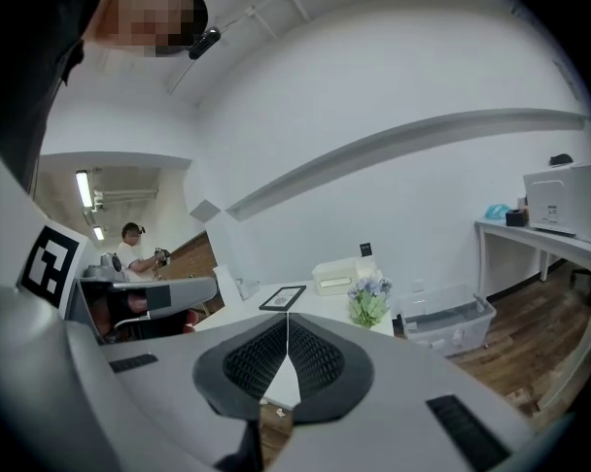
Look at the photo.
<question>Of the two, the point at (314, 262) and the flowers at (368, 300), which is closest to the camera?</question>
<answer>flowers at (368, 300)</answer>
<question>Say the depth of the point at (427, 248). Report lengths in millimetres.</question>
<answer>852</answer>
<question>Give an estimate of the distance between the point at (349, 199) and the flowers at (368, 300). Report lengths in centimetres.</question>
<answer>83.9</answer>
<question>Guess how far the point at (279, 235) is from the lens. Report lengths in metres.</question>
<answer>1.340</answer>
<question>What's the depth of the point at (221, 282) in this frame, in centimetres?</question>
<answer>65.4</answer>
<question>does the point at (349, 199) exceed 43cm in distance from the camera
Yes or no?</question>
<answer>Yes.</answer>
